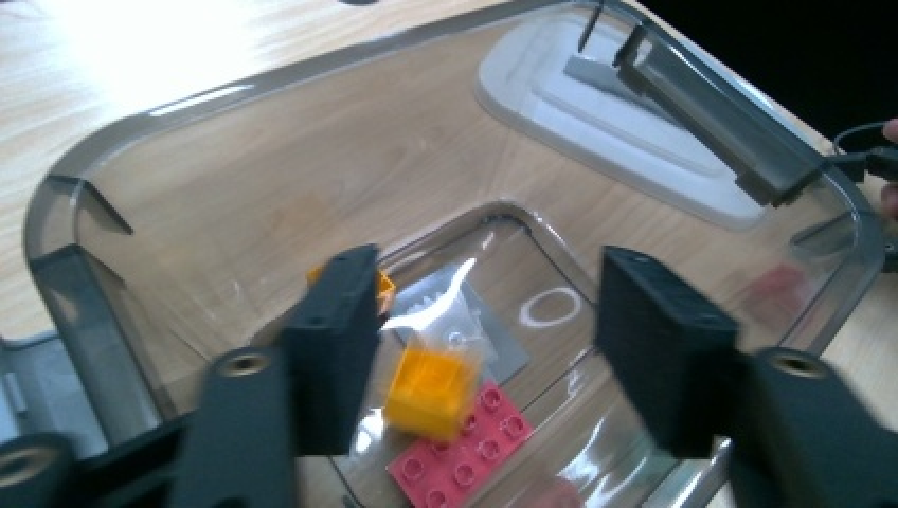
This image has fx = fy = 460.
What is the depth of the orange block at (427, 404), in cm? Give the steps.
Real size: about 3.8 cm
Edges: (419, 434), (444, 352)
Apparent size = sqrt((444 - 419)^2 + (434 - 352)^2) = 86 px
Distance = focal length * real size / apparent size = 460 * 3.8 / 86 = 20.3 cm
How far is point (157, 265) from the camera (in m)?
0.149
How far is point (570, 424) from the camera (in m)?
0.237
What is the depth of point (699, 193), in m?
0.326
